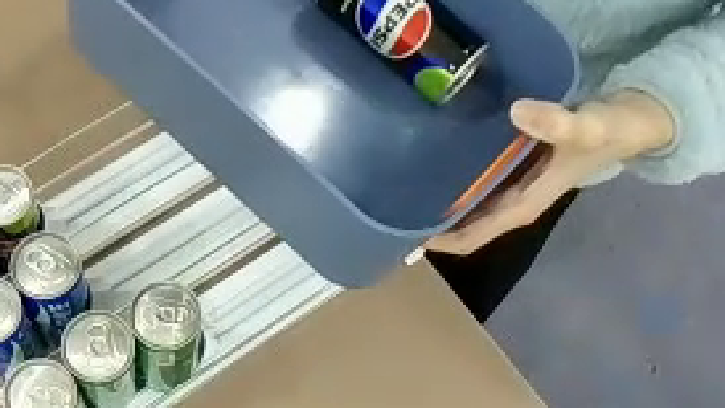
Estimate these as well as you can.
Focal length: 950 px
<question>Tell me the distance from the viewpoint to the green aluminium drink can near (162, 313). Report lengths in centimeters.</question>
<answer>roughly 66.1 cm</answer>
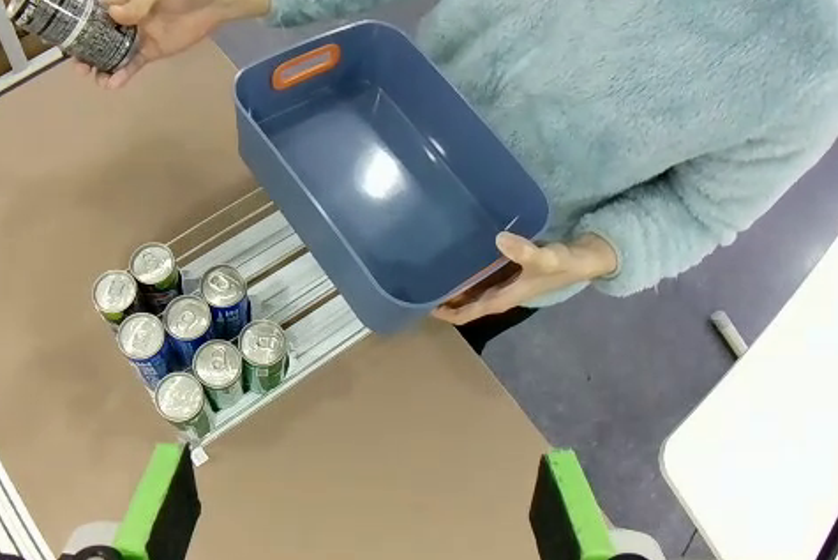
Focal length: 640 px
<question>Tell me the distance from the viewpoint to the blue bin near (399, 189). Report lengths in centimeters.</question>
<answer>roughly 64.7 cm</answer>
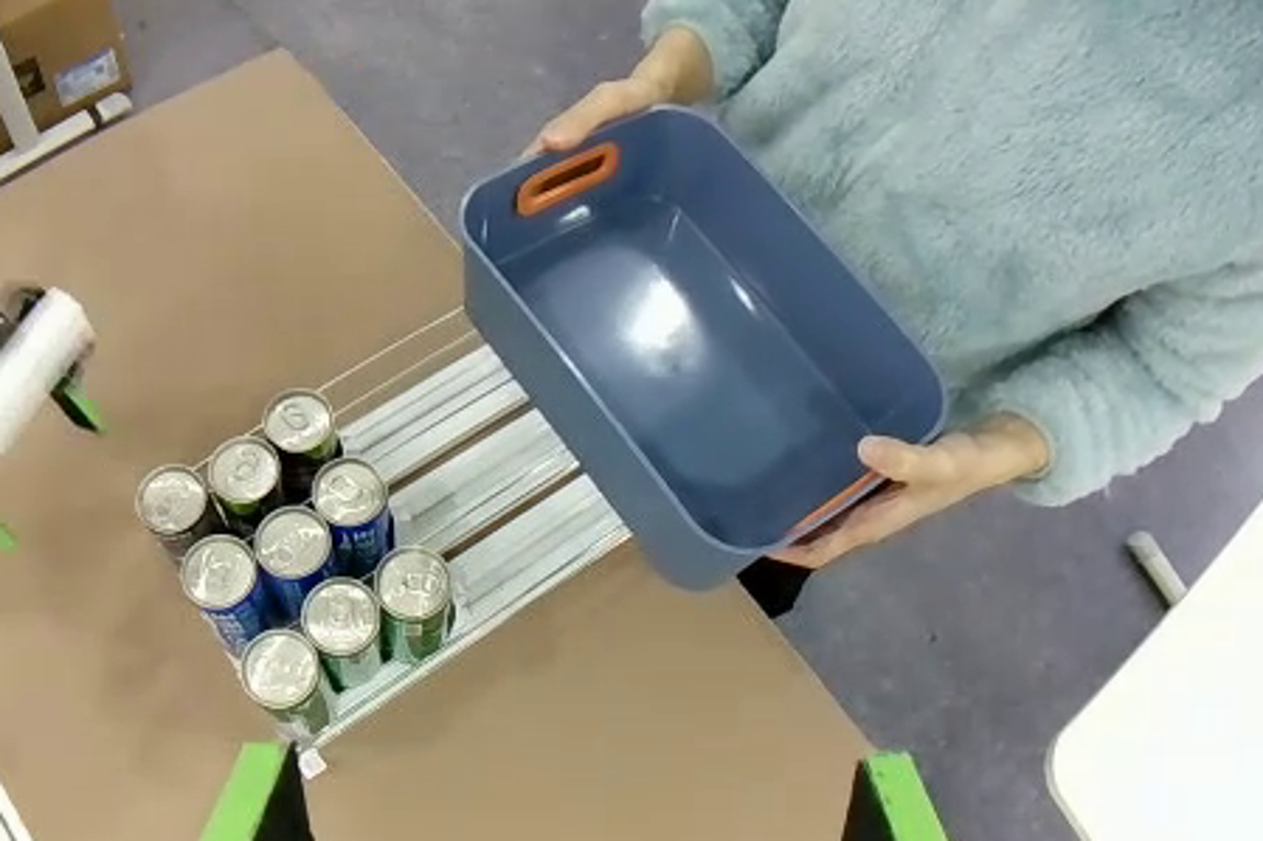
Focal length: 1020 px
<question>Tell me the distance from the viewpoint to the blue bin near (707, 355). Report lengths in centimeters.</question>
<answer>roughly 68.6 cm</answer>
